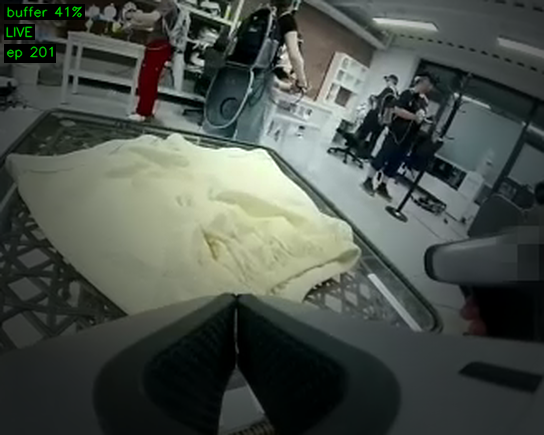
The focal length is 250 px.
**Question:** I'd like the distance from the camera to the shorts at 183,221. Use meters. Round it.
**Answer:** 0.3

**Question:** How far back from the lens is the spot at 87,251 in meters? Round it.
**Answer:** 0.2

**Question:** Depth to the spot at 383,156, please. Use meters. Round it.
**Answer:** 3.1

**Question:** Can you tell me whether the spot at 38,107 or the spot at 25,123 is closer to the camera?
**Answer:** spot at 25,123

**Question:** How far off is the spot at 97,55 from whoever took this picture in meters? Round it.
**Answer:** 2.6

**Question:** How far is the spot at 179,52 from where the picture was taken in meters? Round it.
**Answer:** 2.0

